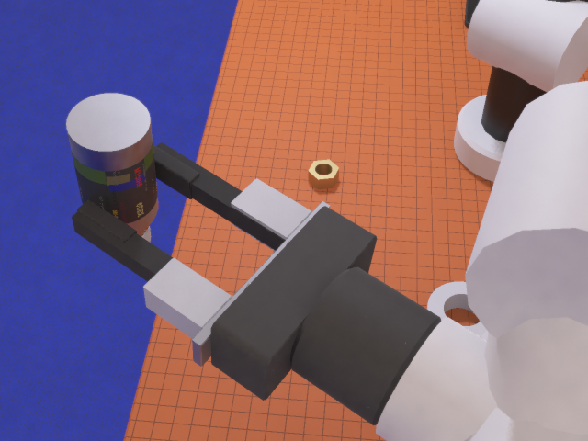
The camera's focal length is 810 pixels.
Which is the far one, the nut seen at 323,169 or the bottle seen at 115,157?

nut

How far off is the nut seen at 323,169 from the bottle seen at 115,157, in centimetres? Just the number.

38.3

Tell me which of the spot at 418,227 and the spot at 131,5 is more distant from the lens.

spot at 131,5

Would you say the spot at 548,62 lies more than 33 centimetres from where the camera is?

Yes.

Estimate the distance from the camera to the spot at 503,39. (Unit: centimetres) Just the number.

67.9

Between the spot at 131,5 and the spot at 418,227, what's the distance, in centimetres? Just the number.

184.9

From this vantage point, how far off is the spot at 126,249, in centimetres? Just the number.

42.6

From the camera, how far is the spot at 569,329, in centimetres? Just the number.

33.1

